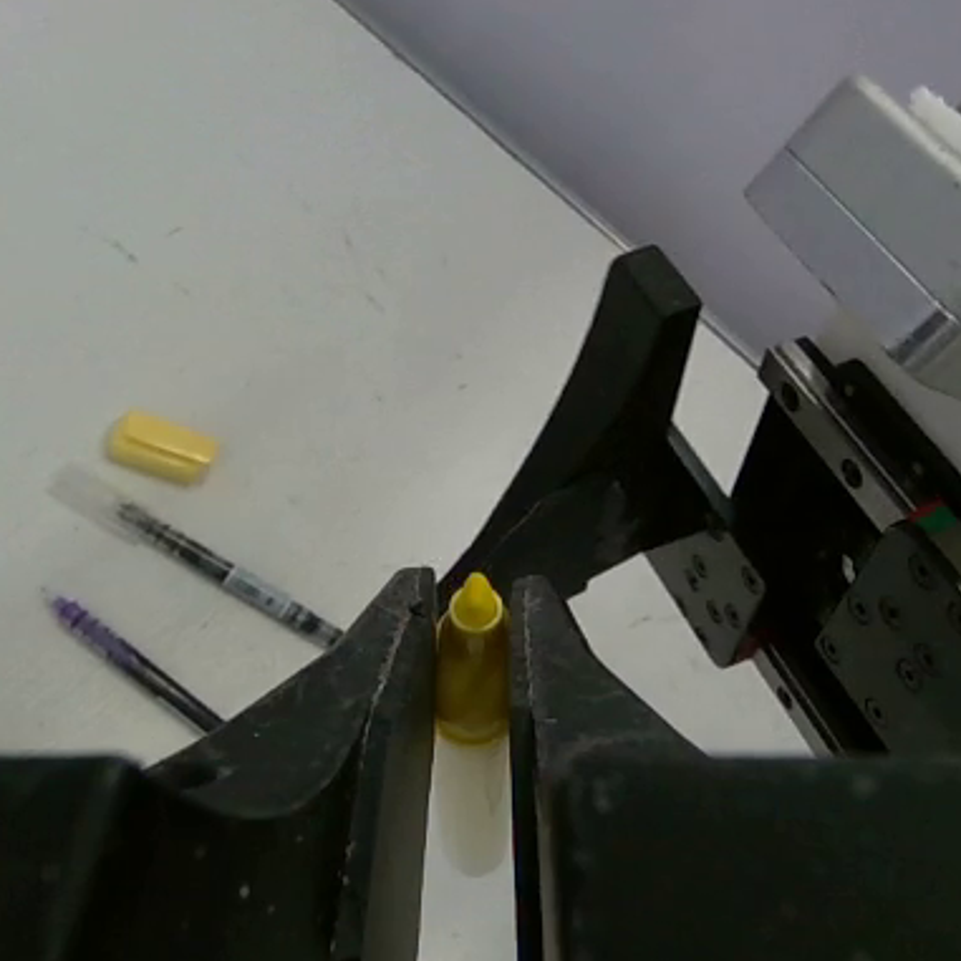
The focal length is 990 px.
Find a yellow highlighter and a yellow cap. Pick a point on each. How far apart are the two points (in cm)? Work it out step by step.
Yellow highlighter: pixel (472, 634), depth ≈ 13.0 cm
Yellow cap: pixel (147, 445), depth ≈ 43.8 cm
Offset in the image plane ≈ 16.1 cm
Depth offset = 43.8 − 13.0 = 30.8 cm
Straight-line distance = √(offset in the image plane² + depth offset²) = √(16.1² + 30.8²) = 34.8 cm
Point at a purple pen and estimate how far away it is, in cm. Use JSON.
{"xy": [132, 664], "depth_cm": 39.7}
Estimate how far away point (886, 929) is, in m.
0.03
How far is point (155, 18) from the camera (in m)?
0.60
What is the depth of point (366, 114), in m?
0.64
